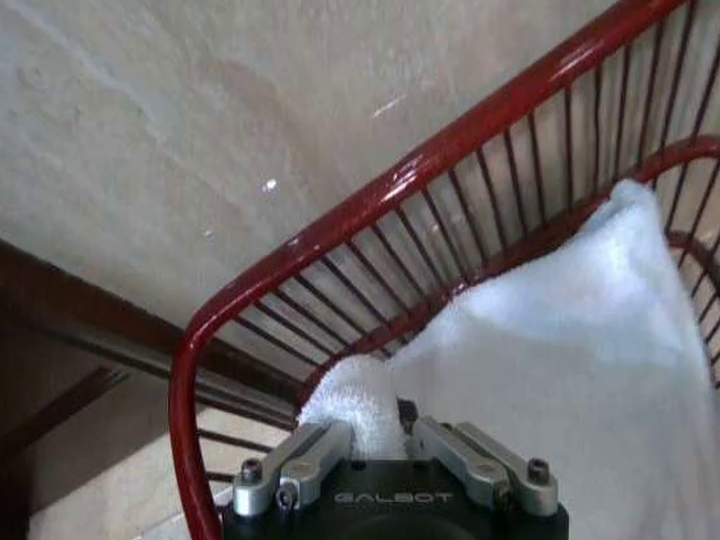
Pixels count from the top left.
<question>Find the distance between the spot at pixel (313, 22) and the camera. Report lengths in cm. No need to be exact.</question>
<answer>21 cm</answer>
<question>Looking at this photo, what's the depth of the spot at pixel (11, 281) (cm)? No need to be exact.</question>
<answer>24 cm</answer>
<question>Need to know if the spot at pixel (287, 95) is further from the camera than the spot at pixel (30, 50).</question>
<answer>Yes</answer>
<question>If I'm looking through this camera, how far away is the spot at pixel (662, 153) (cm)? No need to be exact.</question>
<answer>30 cm</answer>
